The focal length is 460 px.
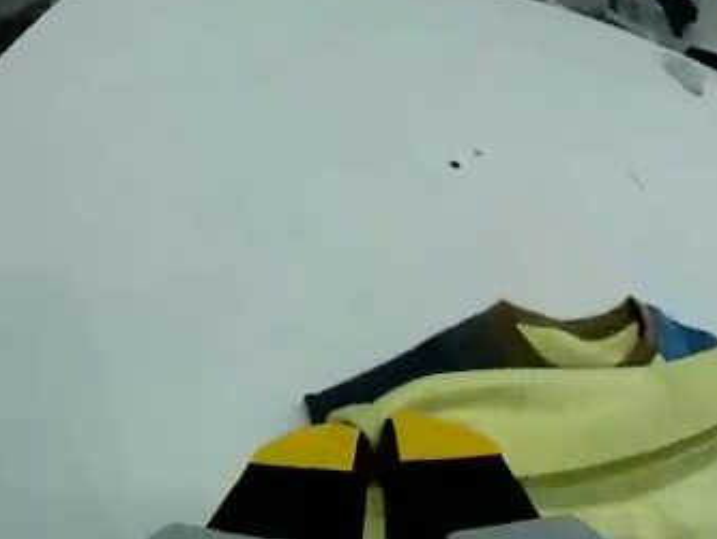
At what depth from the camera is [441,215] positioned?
0.323m

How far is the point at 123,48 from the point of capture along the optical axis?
15.49 inches

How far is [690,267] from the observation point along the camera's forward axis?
0.348m

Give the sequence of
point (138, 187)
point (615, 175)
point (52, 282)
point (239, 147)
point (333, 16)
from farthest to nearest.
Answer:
point (333, 16) → point (615, 175) → point (239, 147) → point (138, 187) → point (52, 282)

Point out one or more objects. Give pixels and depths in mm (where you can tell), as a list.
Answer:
- broad white desk [209,190]: 297 mm
- pale yellow garment [619,428]

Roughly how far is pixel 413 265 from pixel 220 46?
32.0cm

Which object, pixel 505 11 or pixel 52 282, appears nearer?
pixel 52 282

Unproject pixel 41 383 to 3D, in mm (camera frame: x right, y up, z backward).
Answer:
(-164, -66, -193)

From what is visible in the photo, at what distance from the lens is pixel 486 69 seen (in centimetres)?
49.7

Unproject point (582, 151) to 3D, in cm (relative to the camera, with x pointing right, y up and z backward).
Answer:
(23.6, 11.7, -42.4)

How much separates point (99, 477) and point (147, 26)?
47.1cm

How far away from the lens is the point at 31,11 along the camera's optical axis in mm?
1131

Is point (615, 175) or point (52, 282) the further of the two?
point (615, 175)

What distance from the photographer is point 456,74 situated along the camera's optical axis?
473 millimetres

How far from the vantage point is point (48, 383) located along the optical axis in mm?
194

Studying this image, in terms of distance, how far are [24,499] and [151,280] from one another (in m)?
0.147

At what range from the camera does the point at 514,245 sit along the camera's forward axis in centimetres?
31.9

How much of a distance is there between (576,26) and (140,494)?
38.43 inches
